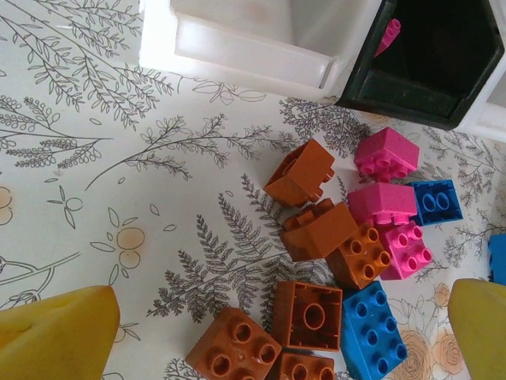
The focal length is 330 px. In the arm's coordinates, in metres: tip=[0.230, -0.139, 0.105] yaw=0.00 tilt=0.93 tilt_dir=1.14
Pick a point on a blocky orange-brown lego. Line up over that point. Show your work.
Blocky orange-brown lego: at (234, 352)
Going straight down, the gripper lands at: (196, 302)
Gap right in the picture ≈ 0.015 m
Gap up in the picture ≈ -0.022 m
Picture right, in the arm's axes = (cos(yaw), sin(yaw)) = (cos(0.00), sin(0.00)) = (1.000, 0.000)
Picture up, in the arm's axes = (-sin(yaw), cos(yaw)) = (0.000, 1.000)
Move = gap right · picture right + gap up · picture up = 0.015 · (1.000, 0.000) + (-0.022) · (0.000, 1.000) = (0.015, -0.022) m
Target = tip + move = (0.230, -0.139) + (0.015, -0.022) = (0.245, -0.161) m
Length of the move = √(0.015² + (-0.022)²) = 0.027 m
Lined up before moving (within 0.02 m)? 0.027 ≥ 0.02, so no
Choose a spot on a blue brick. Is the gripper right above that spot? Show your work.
Blue brick: at (438, 203)
Going straight down, the gripper lands at: (196, 302)
Gap right in the picture ≈ 0.169 m
Gap up in the picture ≈ 0.066 m
Picture right, in the arm's axes = (cos(yaw), sin(yaw)) = (cos(0.00), sin(0.00)) = (1.000, 0.000)
Picture up, in the arm's axes = (-sin(yaw), cos(yaw)) = (0.000, 1.000)
Move = gap right · picture right + gap up · picture up = 0.169 · (1.000, 0.000) + 0.066 · (0.000, 1.000) = (0.169, 0.066) m
Target = tip + move = (0.230, -0.139) + (0.169, 0.066) = (0.399, -0.073) m
Length of the move = √(0.169² + 0.066²) = 0.181 m
Lined up (within 0.02 m)? 0.181 ≥ 0.02, so no
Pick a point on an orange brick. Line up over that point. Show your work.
Orange brick: at (357, 262)
Going straight down, the gripper lands at: (196, 302)
Gap right in the picture ≈ 0.091 m
Gap up in the picture ≈ 0.021 m
Picture right, in the arm's axes = (cos(yaw), sin(yaw)) = (cos(0.00), sin(0.00)) = (1.000, 0.000)
Picture up, in the arm's axes = (-sin(yaw), cos(yaw)) = (0.000, 1.000)
Move = gap right · picture right + gap up · picture up = 0.091 · (1.000, 0.000) + 0.021 · (0.000, 1.000) = (0.091, 0.021) m
Target = tip + move = (0.230, -0.139) + (0.091, 0.021) = (0.321, -0.118) m
Length of the move = √(0.091² + 0.021²) = 0.093 m
Lined up before moving (within 0.02 m)? 0.093 ≥ 0.02, so no
